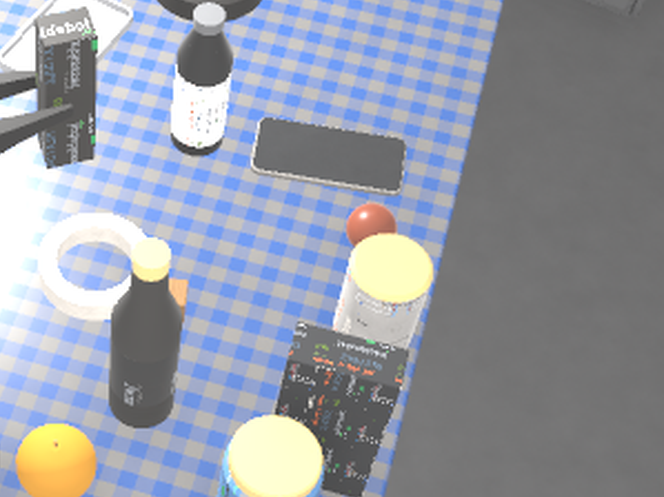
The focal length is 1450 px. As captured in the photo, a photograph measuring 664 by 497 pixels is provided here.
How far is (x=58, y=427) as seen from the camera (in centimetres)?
122.2

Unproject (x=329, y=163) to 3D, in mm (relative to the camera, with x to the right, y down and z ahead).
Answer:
(-3, -87, 1501)

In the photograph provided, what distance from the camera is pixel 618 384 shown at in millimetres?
2504

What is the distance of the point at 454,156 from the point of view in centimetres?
153.9

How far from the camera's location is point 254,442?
1.174 metres

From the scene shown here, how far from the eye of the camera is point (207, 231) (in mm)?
1439

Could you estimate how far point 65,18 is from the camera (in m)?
1.248

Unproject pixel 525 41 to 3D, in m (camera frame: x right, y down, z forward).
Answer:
(0.369, -0.403, 2.947)

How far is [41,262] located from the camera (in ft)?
4.463

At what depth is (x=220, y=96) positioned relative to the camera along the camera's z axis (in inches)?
56.35

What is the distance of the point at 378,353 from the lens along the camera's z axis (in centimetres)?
115.1
